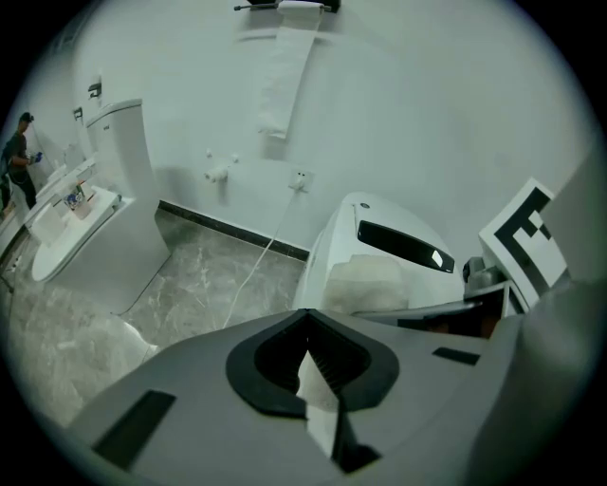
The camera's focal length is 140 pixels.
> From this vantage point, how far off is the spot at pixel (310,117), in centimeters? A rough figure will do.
36 cm
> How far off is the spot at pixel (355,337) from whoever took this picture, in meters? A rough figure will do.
0.06 m
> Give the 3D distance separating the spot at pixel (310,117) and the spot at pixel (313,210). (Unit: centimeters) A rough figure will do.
34 cm
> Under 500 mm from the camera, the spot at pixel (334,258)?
yep
